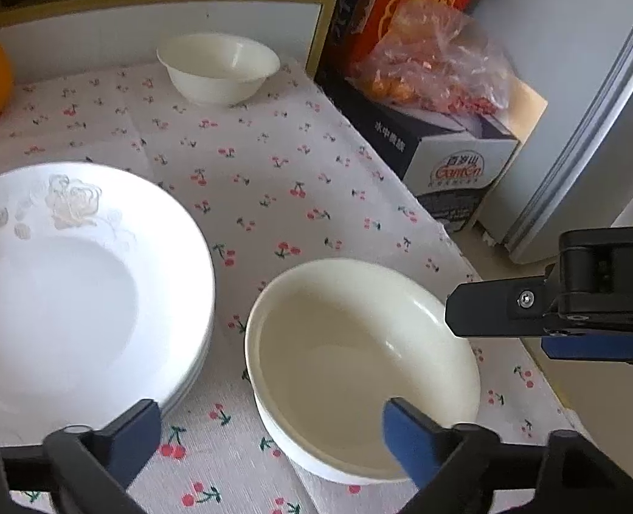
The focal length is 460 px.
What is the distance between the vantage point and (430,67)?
62.9 cm

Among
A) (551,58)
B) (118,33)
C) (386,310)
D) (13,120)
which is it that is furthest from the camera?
(551,58)

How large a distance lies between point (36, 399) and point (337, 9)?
0.712 m

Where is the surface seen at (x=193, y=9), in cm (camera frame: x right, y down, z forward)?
(-12.5, -27.2, 42.4)

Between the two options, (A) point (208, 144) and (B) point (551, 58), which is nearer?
(A) point (208, 144)

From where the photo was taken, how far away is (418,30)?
2.036 ft

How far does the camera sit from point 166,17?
1.361ft

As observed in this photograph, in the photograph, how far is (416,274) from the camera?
31.1 cm

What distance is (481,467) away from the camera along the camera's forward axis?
0.079m

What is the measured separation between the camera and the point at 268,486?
0.630 ft

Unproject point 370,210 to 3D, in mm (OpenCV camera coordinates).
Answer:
(41, -36, 342)

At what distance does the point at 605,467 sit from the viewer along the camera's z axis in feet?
0.240

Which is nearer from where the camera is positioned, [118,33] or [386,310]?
[386,310]

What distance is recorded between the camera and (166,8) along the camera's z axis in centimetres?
40.9

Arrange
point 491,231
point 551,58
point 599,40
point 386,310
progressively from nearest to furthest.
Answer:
point 386,310 → point 599,40 → point 551,58 → point 491,231

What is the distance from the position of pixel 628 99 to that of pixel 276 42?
1.721ft

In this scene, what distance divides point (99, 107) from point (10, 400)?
27.7cm

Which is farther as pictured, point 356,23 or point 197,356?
point 356,23

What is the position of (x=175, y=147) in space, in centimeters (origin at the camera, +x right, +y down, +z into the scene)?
(-10.9, -8.8, 33.8)

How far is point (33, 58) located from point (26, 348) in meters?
0.332

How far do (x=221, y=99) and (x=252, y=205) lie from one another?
12.7cm

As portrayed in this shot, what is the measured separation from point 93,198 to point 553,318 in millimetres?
234

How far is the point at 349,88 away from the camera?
69.0cm
